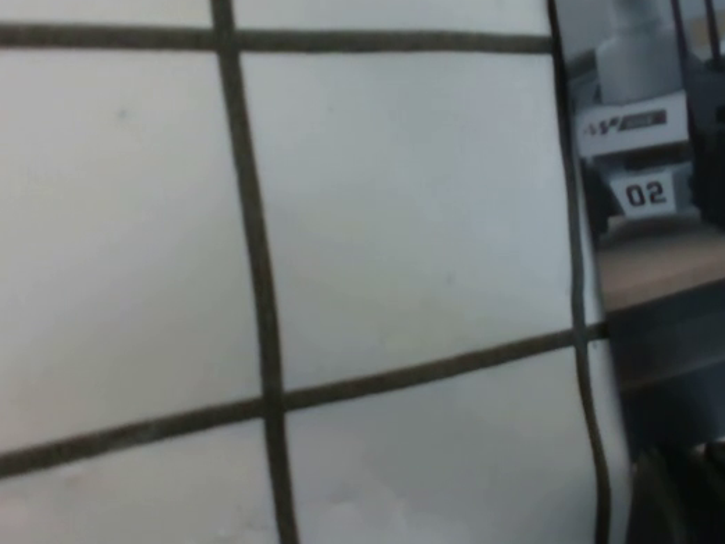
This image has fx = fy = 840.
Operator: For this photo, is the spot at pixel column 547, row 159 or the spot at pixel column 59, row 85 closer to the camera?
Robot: Pretty sure it's the spot at pixel column 59, row 85.
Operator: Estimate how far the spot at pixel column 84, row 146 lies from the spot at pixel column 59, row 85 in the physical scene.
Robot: Approximately 0.7 cm.
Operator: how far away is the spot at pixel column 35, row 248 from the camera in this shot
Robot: About 9.9 cm from the camera.
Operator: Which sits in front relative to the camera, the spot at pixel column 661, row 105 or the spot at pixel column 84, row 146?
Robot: The spot at pixel column 84, row 146 is nearer the lens.
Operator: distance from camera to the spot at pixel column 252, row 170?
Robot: That's 11.0 cm.
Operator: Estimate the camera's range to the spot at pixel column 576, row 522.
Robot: It's roughly 13.3 cm from the lens.
